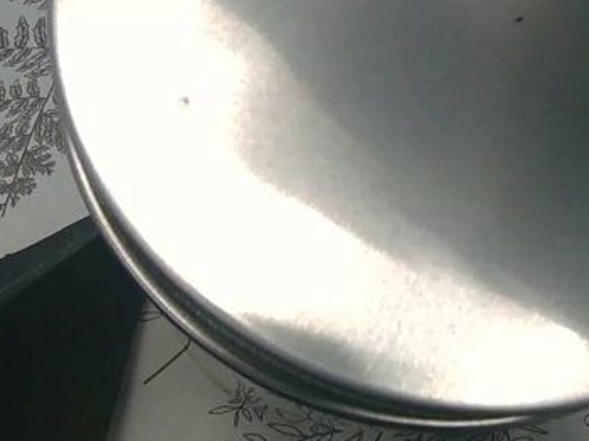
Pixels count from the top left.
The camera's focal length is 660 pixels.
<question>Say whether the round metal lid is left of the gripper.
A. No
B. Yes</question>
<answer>A.</answer>
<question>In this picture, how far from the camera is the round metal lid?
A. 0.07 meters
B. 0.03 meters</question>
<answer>A.</answer>
